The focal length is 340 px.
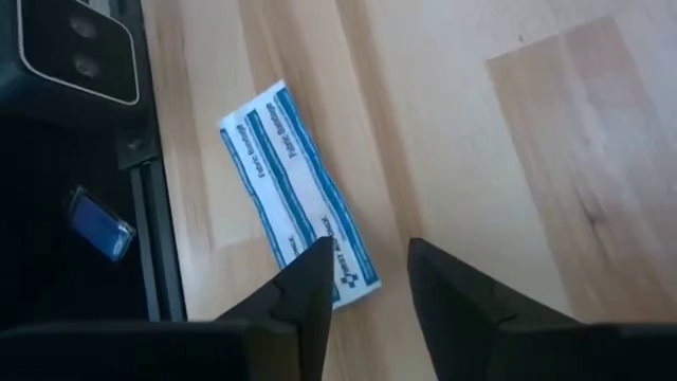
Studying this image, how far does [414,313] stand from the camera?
0.370 ft

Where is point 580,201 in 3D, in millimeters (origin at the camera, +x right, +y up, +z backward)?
(71, -3, -100)

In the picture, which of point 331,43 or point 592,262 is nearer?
point 592,262

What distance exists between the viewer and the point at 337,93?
0.132m

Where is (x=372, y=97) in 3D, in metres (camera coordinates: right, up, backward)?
(0.012, 0.035, -0.126)

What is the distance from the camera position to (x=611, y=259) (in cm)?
9.6

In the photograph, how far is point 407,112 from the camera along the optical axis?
0.121m

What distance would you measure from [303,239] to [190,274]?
0.185ft

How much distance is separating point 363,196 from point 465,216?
35 millimetres

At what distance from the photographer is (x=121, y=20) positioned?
170mm

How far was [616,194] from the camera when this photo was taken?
0.319ft

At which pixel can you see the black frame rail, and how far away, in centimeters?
(159, 228), 15.4 centimeters

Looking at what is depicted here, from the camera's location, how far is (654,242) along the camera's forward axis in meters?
0.093

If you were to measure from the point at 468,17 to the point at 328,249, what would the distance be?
92 millimetres

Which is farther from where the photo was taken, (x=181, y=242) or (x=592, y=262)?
(x=181, y=242)

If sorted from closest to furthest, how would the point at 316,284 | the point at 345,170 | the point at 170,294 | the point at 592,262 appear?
the point at 316,284
the point at 592,262
the point at 345,170
the point at 170,294

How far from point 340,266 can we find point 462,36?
0.090 m

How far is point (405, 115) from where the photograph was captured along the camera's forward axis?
0.121 meters
